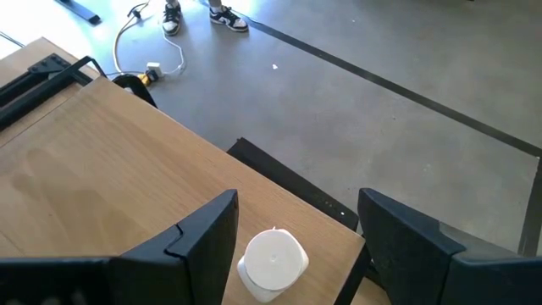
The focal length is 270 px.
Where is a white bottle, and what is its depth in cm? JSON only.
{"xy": [273, 262], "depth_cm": 18.1}
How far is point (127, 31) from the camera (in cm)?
183.2
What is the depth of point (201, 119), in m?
1.490
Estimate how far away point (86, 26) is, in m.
1.864
